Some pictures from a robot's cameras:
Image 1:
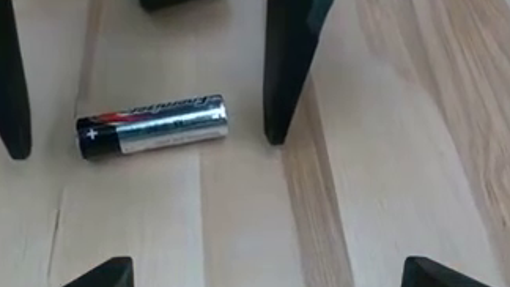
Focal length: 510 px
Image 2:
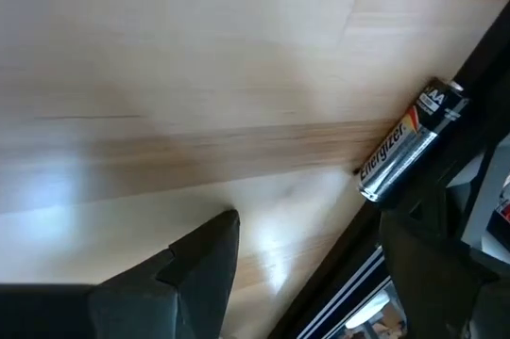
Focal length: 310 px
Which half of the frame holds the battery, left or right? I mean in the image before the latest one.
left
